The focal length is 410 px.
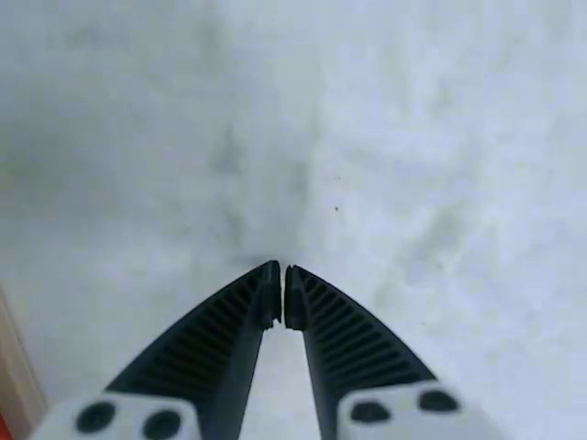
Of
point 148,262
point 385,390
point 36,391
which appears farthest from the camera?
point 36,391

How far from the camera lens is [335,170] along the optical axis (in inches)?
4.55

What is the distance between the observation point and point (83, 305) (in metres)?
0.135

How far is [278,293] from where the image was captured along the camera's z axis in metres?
0.119

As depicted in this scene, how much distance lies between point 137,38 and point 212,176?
3.9cm

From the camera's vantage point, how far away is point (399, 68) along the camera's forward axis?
104mm

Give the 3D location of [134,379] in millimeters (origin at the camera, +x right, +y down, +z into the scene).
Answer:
(-34, 32, 83)

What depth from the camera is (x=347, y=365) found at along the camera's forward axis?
8.9 cm

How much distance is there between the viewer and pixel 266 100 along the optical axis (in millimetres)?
109

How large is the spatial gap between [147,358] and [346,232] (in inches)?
2.48

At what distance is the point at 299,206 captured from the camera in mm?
120

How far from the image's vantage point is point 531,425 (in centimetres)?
15.1

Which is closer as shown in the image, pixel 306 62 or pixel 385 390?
pixel 385 390

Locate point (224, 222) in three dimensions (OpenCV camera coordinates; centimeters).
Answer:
(-2.4, 0.1, 12.2)

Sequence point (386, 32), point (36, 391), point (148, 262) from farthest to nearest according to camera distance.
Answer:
point (36, 391)
point (148, 262)
point (386, 32)

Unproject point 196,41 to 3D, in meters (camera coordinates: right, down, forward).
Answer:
(-0.027, -0.045, 0.103)

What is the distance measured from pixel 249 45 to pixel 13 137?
7.0 cm

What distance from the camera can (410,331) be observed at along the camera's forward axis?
0.445 ft

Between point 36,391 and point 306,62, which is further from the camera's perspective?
point 36,391

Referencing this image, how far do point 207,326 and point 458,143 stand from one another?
0.263ft

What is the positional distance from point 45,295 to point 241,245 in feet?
0.221

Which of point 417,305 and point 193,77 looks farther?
point 417,305

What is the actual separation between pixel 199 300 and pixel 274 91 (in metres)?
0.070
